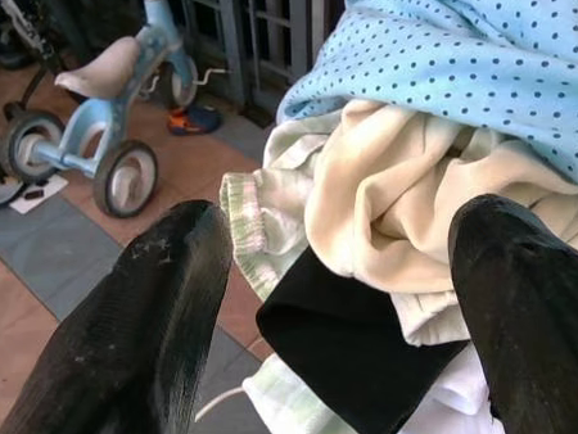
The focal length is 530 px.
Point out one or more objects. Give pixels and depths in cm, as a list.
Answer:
- cream cloth (406,197): 21.2 cm
- black cloth (355,337): 23.4 cm

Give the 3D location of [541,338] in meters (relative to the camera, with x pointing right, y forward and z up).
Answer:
(0.033, 0.068, -0.016)

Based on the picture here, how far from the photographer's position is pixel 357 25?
25.5 centimetres

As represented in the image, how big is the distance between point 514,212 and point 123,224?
3.899ft

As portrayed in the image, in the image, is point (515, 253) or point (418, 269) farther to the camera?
point (418, 269)

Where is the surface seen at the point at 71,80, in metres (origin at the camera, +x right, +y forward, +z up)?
(-0.457, 1.099, 0.287)

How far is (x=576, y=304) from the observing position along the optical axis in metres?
0.07

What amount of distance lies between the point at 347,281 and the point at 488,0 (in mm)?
134

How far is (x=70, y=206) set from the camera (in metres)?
1.24

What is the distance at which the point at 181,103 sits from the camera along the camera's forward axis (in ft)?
4.49

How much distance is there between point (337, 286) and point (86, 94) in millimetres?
1028

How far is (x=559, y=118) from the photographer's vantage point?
179 mm

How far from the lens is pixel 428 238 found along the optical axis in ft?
0.67

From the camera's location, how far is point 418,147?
0.22 meters

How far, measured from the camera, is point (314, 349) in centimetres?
23.8

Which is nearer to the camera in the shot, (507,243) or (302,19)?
(507,243)

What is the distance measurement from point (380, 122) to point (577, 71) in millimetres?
79

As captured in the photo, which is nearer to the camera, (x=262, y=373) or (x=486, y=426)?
(x=486, y=426)
